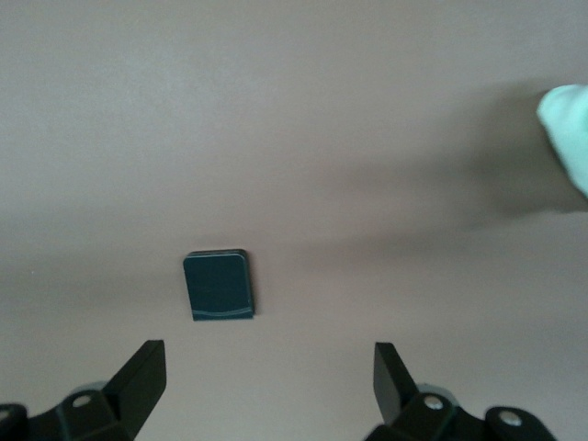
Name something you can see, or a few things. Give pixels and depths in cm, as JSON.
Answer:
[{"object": "phone", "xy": [219, 286], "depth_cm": 40.5}]

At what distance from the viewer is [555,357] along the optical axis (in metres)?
0.42

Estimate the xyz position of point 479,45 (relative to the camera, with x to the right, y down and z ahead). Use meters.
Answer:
(0.174, -0.168, 0.335)

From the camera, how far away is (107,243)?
414 mm

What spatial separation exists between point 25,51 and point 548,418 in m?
0.73

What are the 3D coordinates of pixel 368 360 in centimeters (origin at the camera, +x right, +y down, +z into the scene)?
(8.9, 17.0, 43.5)

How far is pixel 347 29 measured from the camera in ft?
1.11

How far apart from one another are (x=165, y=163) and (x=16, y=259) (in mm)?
229

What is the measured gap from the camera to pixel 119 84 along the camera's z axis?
36.6 centimetres

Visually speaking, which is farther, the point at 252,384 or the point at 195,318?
the point at 252,384

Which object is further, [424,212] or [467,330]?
[467,330]

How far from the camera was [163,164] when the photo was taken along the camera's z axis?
0.39 meters

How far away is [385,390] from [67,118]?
1.351 feet

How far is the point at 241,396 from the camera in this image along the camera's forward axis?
46.1cm

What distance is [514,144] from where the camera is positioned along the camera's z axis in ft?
1.17

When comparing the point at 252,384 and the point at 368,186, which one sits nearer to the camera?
the point at 368,186

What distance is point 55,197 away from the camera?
15.87 inches

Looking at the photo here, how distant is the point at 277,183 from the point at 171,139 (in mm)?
123
